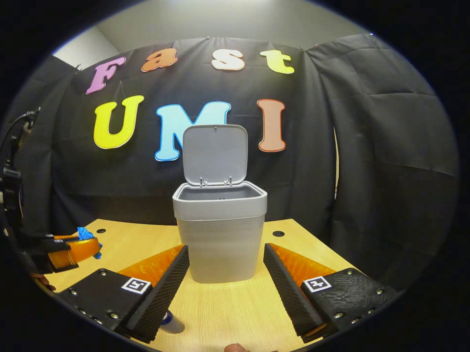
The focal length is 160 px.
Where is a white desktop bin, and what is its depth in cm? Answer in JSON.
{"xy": [218, 202], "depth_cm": 28.4}
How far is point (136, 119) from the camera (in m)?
0.591
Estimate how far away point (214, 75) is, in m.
0.598
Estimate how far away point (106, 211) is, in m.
0.656
